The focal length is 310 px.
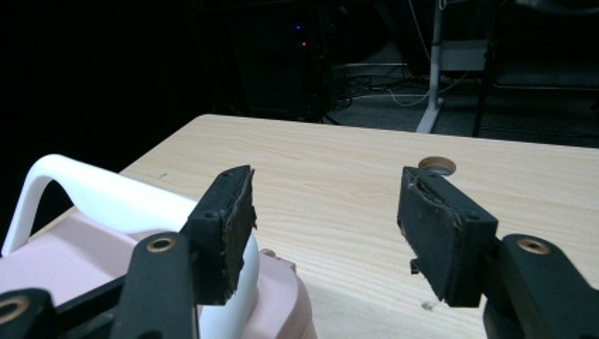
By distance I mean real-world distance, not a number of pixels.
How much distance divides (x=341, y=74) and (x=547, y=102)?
112.3 centimetres

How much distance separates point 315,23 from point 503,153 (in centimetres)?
129.5

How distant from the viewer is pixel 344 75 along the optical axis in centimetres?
209.1

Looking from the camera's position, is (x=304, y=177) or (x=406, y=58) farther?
(x=406, y=58)

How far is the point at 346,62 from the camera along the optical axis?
2237 millimetres

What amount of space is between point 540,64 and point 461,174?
88.5 cm

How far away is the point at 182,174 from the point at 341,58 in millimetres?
1671

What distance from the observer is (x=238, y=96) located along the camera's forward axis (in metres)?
1.794

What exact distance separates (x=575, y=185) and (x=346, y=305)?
30.7 centimetres

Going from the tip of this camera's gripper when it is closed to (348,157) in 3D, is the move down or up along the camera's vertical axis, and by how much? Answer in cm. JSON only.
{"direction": "up", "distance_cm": 2.8}

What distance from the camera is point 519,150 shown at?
1.389 ft

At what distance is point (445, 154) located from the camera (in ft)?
1.471

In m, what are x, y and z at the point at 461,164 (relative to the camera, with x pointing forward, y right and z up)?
(0.425, 0.227, 0.008)

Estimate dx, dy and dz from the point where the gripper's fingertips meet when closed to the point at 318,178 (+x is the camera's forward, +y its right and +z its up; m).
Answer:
(0.350, 0.021, -0.005)

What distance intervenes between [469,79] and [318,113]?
35.77 inches

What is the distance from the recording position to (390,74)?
2184 millimetres

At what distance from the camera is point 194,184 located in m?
0.511

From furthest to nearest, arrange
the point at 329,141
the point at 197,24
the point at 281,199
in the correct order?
the point at 197,24
the point at 329,141
the point at 281,199

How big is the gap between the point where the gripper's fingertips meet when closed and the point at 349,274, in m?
0.239

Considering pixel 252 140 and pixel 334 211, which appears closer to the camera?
pixel 334 211

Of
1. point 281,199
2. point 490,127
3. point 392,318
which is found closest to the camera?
point 392,318

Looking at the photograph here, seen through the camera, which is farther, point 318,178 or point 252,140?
point 252,140

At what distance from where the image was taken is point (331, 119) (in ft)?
6.066

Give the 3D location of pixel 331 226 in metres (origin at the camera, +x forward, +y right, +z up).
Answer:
(0.381, 0.041, -0.070)

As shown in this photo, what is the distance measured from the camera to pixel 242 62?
67.04 inches

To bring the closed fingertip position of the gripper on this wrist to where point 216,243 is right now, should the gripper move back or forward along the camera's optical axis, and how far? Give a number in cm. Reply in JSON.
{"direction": "back", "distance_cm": 4.0}

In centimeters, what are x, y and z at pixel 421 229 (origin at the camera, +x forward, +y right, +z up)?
(8.8, 3.5, -1.7)
